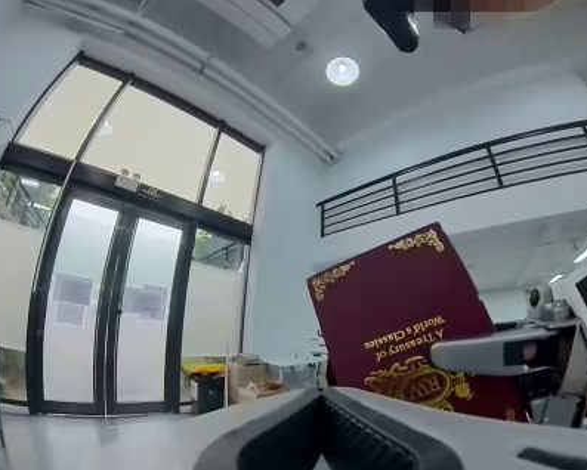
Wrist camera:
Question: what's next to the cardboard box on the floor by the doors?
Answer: a black bin with a yellow liner

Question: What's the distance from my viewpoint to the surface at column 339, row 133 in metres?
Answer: 4.89

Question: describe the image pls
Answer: A wrist-camera view of a bright, high-ceilinged room with black-framed glass double doors, a black upper-level railing, and a maroon book with gold lettering near a grey robotic gripper.

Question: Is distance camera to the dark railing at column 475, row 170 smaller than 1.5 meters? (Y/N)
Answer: N

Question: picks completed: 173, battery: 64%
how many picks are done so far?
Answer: 173 picks

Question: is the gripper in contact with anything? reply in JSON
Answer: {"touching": "maroon book with gold decoration"}

